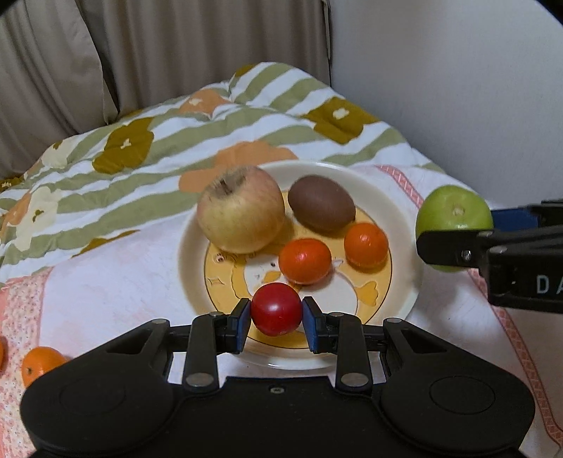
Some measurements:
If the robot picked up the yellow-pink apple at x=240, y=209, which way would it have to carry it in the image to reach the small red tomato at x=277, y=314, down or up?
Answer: down
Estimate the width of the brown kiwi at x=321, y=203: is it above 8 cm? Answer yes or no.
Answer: no
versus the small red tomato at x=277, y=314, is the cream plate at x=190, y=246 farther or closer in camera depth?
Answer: farther
